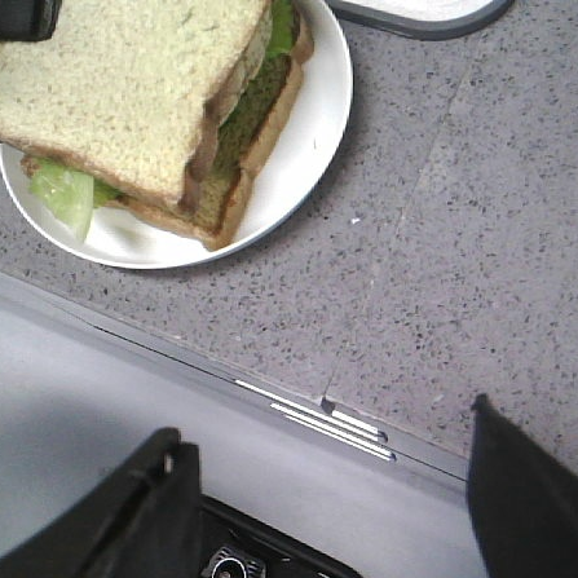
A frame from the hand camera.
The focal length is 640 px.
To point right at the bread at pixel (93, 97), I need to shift 3.9 inches left and 2.1 inches up.
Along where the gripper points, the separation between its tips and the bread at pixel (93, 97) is 7.2 inches.
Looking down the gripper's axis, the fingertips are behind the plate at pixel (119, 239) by 8.2 inches.
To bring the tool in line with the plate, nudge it left.
